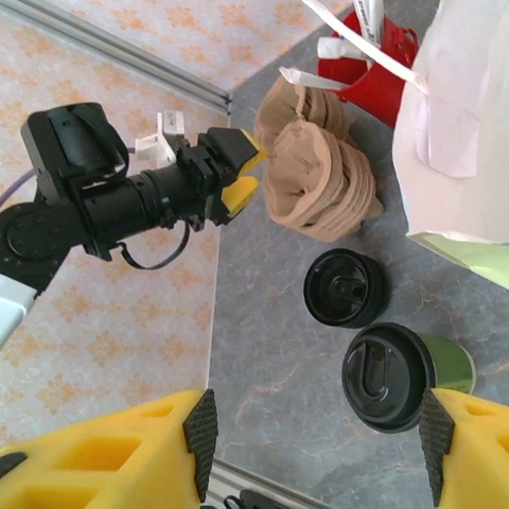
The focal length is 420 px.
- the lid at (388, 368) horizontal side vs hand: Right
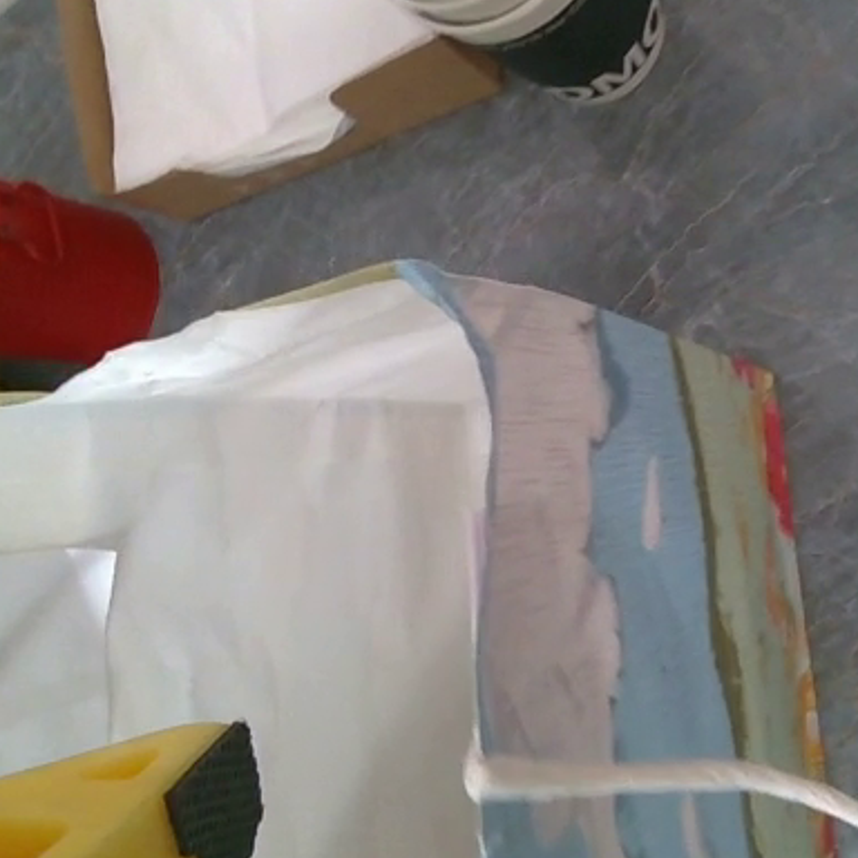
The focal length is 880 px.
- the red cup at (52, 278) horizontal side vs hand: Left
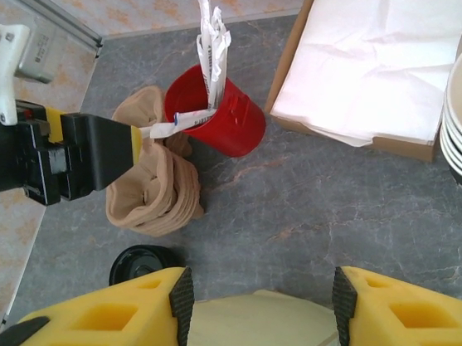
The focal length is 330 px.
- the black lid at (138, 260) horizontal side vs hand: Left
